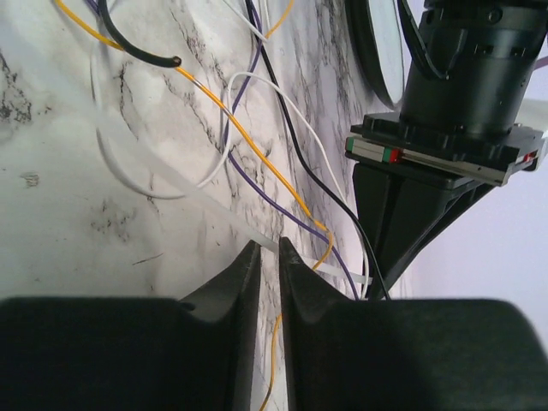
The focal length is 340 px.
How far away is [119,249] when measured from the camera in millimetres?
111

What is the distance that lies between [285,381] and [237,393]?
13.2 cm

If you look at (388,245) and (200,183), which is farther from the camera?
(388,245)

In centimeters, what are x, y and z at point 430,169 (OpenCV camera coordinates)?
(7.4, -1.8, 15.9)

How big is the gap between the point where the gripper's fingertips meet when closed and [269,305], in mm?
50

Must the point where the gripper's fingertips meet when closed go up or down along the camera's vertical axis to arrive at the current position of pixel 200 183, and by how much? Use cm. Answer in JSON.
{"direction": "up", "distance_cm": 2.8}

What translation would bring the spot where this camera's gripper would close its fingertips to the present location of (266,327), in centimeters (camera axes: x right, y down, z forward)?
(0.1, 4.6, 3.1)

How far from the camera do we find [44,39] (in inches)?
3.81

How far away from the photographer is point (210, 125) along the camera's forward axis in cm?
15.7

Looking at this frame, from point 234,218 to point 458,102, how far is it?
12.3cm

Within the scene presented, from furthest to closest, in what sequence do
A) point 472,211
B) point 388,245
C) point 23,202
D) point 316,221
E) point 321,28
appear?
point 472,211 → point 321,28 → point 316,221 → point 388,245 → point 23,202

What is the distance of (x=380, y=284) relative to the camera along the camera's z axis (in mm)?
190

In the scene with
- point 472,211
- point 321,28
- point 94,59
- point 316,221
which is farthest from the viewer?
point 472,211

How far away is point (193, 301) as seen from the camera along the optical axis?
81mm

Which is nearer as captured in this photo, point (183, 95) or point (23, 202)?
point (23, 202)

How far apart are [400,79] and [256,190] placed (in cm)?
39.1

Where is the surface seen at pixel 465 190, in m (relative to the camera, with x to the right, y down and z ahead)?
(0.093, -0.008, 0.164)

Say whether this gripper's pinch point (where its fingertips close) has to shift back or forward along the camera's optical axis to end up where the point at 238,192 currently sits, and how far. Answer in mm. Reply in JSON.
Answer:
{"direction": "forward", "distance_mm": 21}

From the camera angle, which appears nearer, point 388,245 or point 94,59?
point 94,59

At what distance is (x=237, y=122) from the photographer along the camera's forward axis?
6.89 inches

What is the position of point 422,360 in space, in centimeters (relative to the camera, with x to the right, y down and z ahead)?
(1.3, 1.4, 3.0)

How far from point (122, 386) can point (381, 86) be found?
0.42 meters

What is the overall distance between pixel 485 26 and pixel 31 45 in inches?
6.84

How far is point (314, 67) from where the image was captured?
27.7cm

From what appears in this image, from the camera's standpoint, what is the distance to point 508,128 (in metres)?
0.17

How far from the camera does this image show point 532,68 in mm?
158

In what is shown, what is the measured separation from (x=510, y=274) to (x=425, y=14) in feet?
1.77
